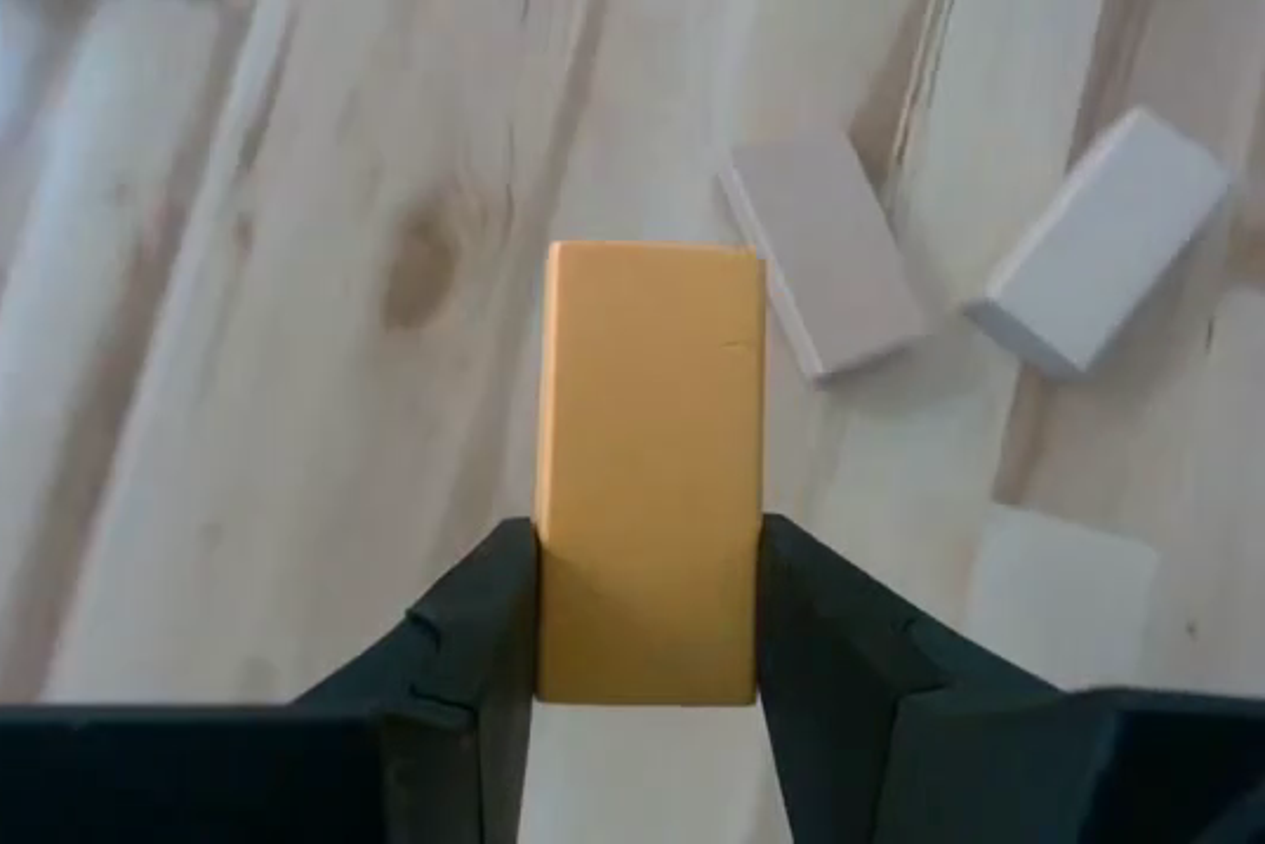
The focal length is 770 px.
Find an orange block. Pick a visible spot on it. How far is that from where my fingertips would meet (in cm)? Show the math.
Where the fingertips would meet: pixel (643, 560), depth ≈ 11.0 cm
Orange block: pixel (648, 446), depth ≈ 10.2 cm
Forward = object depth − fingertip depth = 10.2 − 11.0 = -0.8 cm
Right of the fingertips ≈ 0.0 cm
Down from the fingertips ≈ -1.6 cm
Straight-line distance = √(forward² + right² + down²) = √((-0.8)² + 0.0² + (-1.6)²) = 1.8 cm
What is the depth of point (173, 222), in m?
0.206
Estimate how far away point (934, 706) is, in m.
0.061
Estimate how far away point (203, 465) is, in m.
0.200
